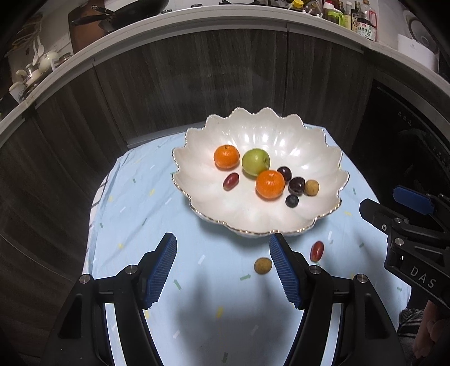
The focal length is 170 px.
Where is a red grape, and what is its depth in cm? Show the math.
Position in the image: (231, 181)
Opposite edges: (223, 188), (238, 174)
Size in pixels = √((238 - 223)² + (188 - 174)²) = 21 px
Real size ≈ 3.5 cm
Distance = focal length · real size / size in pixels = 170 · 3.5 / 21 = 28.3 cm
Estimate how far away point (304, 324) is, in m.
0.044
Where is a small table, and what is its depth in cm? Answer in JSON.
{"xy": [135, 180], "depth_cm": 33.5}
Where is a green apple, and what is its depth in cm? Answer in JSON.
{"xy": [256, 162], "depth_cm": 27.9}
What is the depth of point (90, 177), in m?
0.638
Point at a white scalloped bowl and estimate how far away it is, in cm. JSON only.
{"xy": [323, 157], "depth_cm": 28.1}
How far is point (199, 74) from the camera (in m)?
0.426
